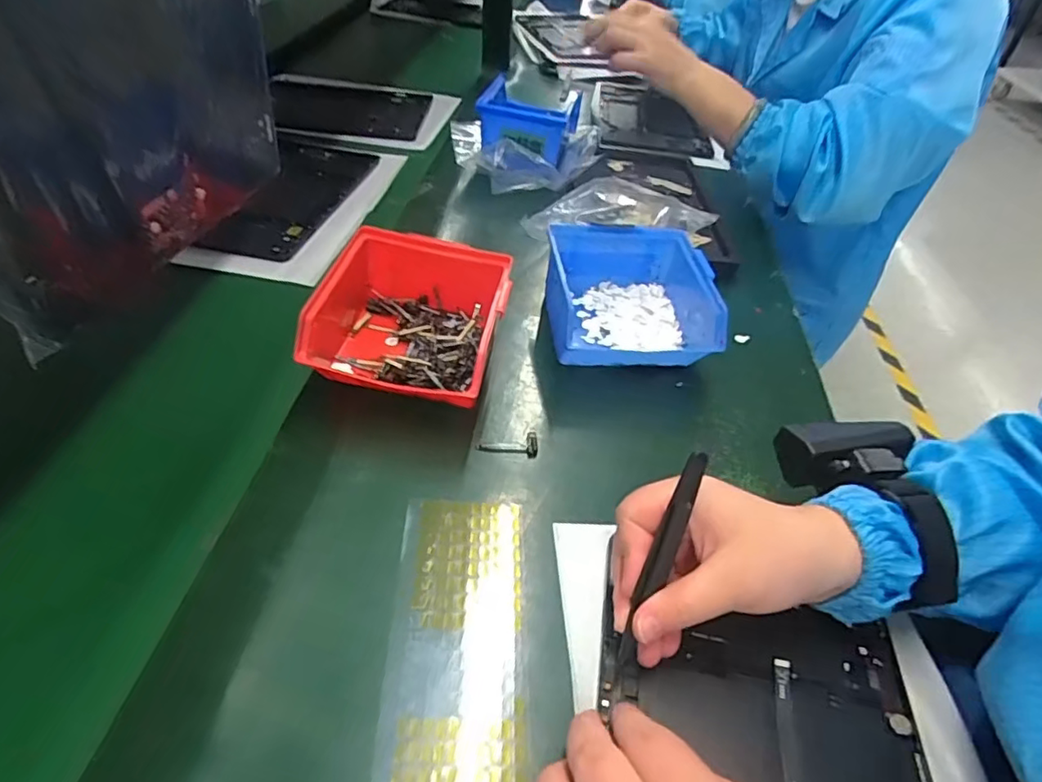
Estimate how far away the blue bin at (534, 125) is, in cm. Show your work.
Edge pixels: (475, 104), (576, 129)
Actual size across the line of sight ≈ 12.5 cm
Size in pixels = √((576 − 475)² + (129 − 104)²) = 104 px
Focal length ≈ 580 px
Depth = focal length × actual size ÷ size in pixels = 580 × 12.5 ÷ 104 = 69.7 cm
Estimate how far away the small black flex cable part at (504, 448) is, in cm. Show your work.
Edge pixels: (478, 444), (538, 453)
Actual size across the line of sight ≈ 4.2 cm
Size in pixels = √((538 − 478)² + (453 − 444)²) = 61 px
Depth = focal length × actual size ÷ size in pixels = 580 × 4.2 ÷ 61 = 39.9 cm
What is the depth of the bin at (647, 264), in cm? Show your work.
Edge pixels: (545, 306), (727, 306)
Actual size across the line of sight ≈ 14.8 cm
Size in pixels = 727 − 545 = 182 px
Depth = focal length × actual size ÷ size in pixels = 580 × 14.8 ÷ 182 = 47.2 cm
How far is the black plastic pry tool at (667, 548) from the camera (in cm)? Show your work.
Edge pixels: (702, 452), (616, 672)
Actual size across the line of sight ≈ 11.7 cm
Size in pixels = √((702 − 616)² + (672 − 452)²) = 236 px
Depth = focal length × actual size ÷ size in pixels = 580 × 11.7 ÷ 236 = 28.8 cm
